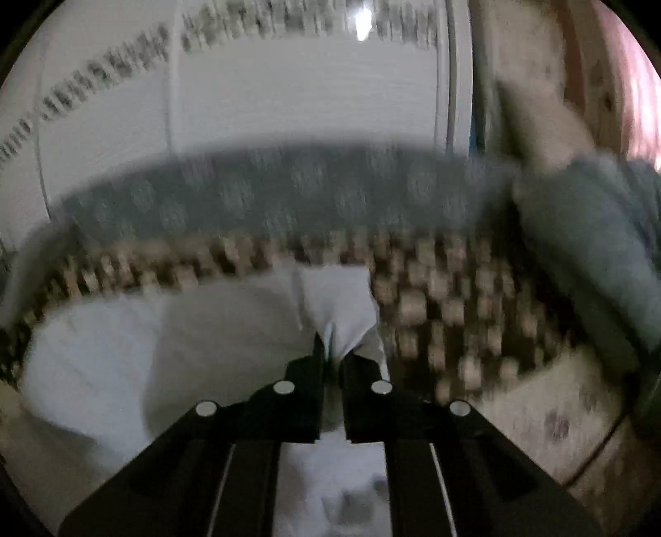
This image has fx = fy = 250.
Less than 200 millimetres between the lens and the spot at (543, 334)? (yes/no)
no

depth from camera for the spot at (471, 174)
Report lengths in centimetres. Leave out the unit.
59.8

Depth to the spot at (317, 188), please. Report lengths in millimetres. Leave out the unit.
586

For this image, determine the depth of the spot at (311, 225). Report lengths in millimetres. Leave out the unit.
607

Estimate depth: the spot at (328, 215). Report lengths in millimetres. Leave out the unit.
603

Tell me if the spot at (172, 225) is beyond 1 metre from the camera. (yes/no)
no

